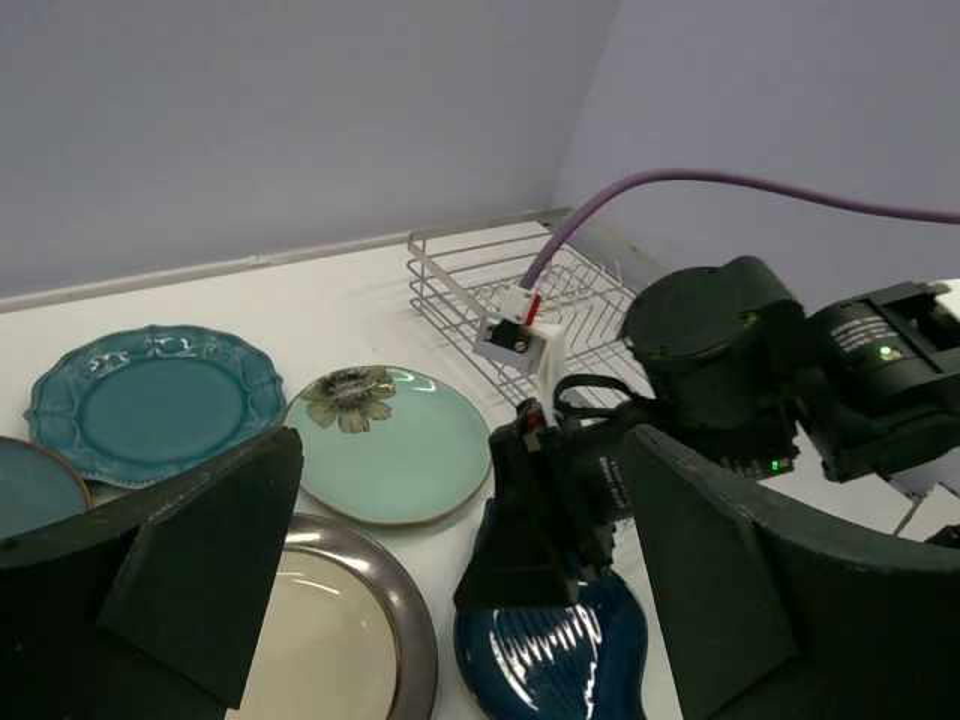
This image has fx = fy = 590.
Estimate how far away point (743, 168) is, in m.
0.809
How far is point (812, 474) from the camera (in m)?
0.703
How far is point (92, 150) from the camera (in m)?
0.576
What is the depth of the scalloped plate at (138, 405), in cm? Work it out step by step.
True size ≈ 19.4 cm
Edge pixels: (49, 447), (258, 349)
Size in pixels = √((258 − 49)² + (447 − 349)²) = 231 px
Distance = focal length × true size / size in pixels = 590 × 19.4 / 231 = 49.5 cm
